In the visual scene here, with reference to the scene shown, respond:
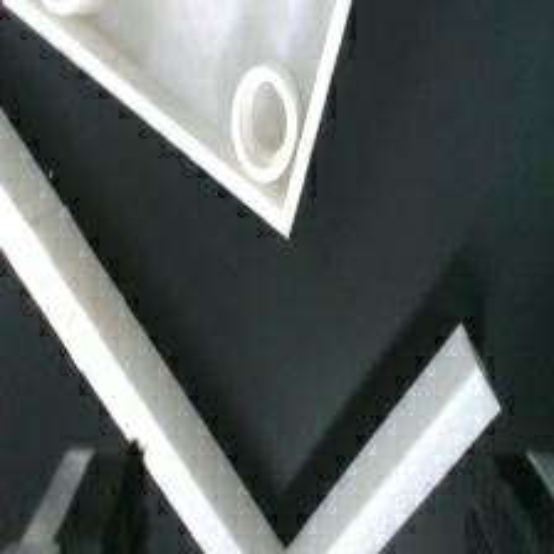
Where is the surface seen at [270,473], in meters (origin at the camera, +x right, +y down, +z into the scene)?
(-0.007, 0.078, 0.268)

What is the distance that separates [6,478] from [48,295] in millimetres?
132

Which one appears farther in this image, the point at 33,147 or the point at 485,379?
the point at 33,147

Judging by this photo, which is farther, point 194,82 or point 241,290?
point 241,290

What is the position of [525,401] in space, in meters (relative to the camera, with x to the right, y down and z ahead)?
(0.147, 0.044, 0.235)

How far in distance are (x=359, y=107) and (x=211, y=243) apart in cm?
9.9

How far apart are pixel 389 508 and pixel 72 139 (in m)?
0.23

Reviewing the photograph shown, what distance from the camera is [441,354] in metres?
0.23

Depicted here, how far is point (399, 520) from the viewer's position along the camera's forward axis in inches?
9.09

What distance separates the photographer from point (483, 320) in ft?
0.75

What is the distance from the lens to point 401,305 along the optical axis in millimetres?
233

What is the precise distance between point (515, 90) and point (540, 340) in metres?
0.08

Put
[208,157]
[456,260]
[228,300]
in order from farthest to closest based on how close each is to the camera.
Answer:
[228,300] > [456,260] > [208,157]

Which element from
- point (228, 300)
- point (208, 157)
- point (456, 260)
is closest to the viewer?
point (208, 157)

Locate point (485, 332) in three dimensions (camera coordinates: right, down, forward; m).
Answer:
(0.120, 0.020, 0.230)

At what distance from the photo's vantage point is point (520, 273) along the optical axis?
0.22m

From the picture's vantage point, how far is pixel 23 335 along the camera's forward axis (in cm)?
27.3

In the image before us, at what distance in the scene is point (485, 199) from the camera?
215mm

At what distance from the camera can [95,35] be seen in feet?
0.71

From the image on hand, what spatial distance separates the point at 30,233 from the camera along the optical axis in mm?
226

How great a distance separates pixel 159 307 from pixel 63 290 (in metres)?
0.06

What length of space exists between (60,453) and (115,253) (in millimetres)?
107
